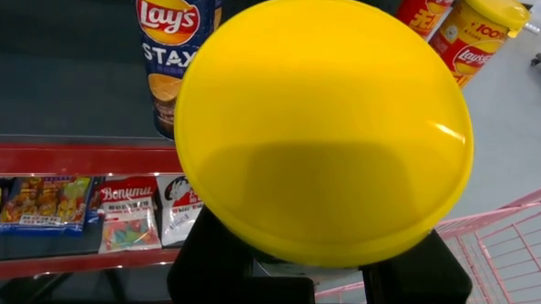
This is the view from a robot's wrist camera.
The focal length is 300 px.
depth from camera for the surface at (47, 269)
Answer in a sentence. The depth of the surface at (47, 269) is 665 millimeters.
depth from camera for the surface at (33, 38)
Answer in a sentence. The depth of the surface at (33, 38) is 435 millimeters.
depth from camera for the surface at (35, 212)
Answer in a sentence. The depth of the surface at (35, 212) is 663 millimeters.
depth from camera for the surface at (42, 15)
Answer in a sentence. The depth of the surface at (42, 15) is 467 millimeters.
